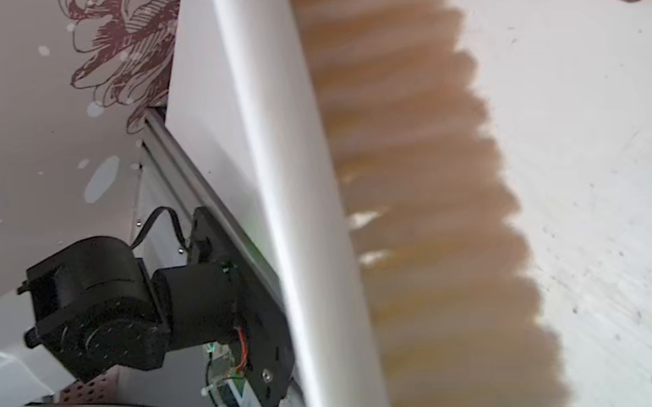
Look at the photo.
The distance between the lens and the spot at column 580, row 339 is 23 cm.
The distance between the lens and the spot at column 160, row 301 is 46 cm.
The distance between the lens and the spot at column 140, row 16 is 67 cm.
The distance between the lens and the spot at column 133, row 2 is 66 cm.
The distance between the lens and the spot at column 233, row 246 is 51 cm.
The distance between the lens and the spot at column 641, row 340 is 21 cm.
